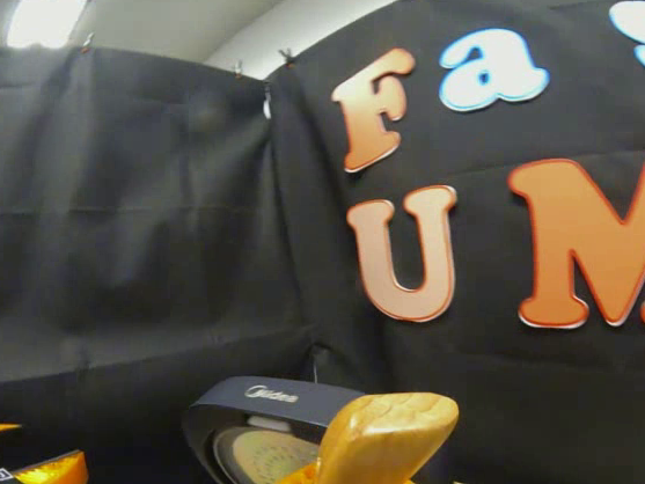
(1) Give me the depth of the surface at [346, 299].
Options: 85.5 cm | 43.1 cm | 21.7 cm
Solution: 85.5 cm
(2) What's the depth of the surface at [580, 218] in this frame?
Options: 13.1 cm | 96.0 cm | 49.4 cm | 25.4 cm
Solution: 49.4 cm
(3) Could you estimate how far the surface at [316, 168] is from the camera?
Options: 52.5 cm | 92.9 cm
Solution: 92.9 cm
(4) Which is nearer to us in this shot, the surface at [351, 88] or the surface at [356, 457]?
Options: the surface at [356, 457] | the surface at [351, 88]
Solution: the surface at [356, 457]
(5) distance from camera to the surface at [322, 344]?
Options: 19.5 cm | 9.0 cm | 42.3 cm | 91.8 cm
Solution: 91.8 cm
(6) From where this photo was taken, how far away is the surface at [532, 405]?
Options: 52.9 cm | 26.8 cm
Solution: 52.9 cm
